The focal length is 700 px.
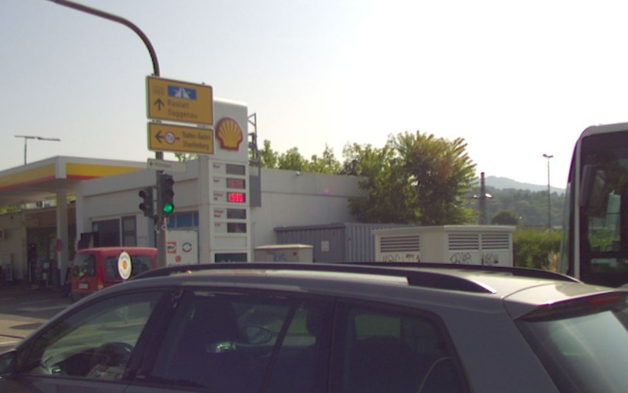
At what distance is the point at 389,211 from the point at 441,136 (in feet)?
9.94

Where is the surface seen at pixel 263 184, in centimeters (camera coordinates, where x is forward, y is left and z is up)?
(2312, 168, 37)

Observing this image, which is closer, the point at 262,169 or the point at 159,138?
the point at 159,138

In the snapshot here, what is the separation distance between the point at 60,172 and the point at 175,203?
6515 millimetres

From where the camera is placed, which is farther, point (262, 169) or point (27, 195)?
point (27, 195)

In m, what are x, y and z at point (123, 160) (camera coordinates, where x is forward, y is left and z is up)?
(28.76, 7.90, 1.41)

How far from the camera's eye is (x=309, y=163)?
29.2 m

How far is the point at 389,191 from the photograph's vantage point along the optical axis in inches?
980

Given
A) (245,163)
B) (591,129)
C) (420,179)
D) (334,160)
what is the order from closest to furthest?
(591,129) < (245,163) < (420,179) < (334,160)

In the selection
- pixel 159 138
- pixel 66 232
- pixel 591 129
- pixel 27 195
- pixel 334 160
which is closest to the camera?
pixel 591 129

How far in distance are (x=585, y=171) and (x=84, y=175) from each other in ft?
74.7

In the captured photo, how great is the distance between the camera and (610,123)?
8175 mm

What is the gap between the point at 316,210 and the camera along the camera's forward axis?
979 inches

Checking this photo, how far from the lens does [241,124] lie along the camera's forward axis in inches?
691

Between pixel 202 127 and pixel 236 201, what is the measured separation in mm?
2266

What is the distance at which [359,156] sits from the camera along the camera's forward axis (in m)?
28.4

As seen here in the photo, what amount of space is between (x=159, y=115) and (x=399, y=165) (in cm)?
1234

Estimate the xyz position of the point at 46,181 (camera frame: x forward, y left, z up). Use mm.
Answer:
(29736, 11565, 640)

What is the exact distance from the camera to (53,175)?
88.8ft

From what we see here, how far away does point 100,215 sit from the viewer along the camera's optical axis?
26.9 m

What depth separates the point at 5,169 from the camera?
1196 inches

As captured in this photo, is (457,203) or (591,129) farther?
(457,203)

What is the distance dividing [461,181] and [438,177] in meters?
0.80
